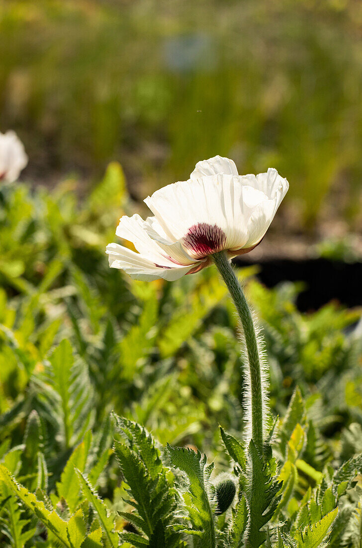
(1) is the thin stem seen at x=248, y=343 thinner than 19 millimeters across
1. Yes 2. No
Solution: 1.
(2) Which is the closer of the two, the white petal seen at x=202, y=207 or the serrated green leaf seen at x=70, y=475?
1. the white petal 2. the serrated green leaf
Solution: 1.
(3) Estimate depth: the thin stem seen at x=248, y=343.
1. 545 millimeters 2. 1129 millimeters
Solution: 1.
